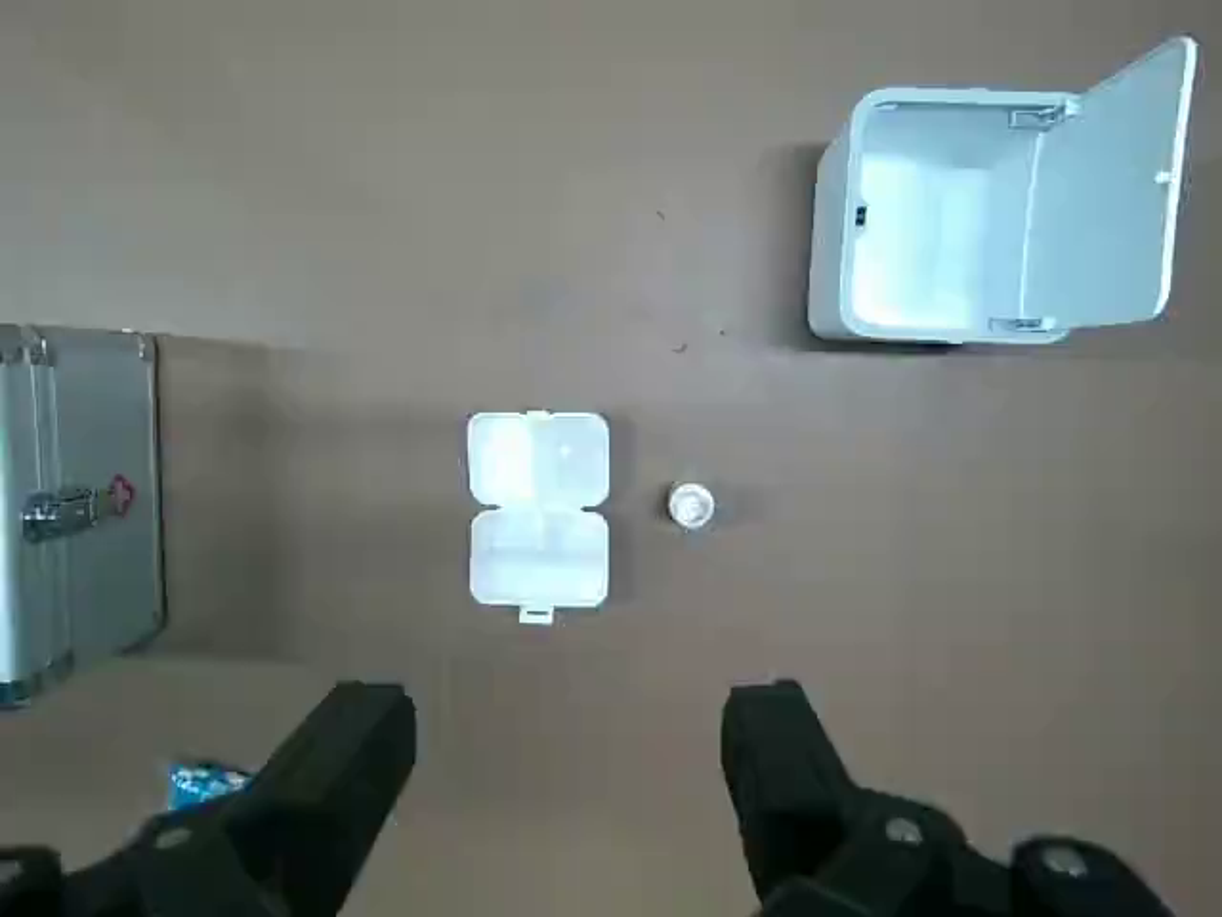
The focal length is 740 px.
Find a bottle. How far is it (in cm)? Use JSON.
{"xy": [688, 503], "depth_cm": 55.2}
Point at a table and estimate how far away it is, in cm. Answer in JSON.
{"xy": [287, 190], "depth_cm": 57.2}
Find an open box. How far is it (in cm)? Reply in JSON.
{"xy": [541, 511], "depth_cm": 58.7}
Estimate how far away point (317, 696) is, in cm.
63.0
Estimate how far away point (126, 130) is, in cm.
56.9
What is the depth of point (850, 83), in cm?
54.8
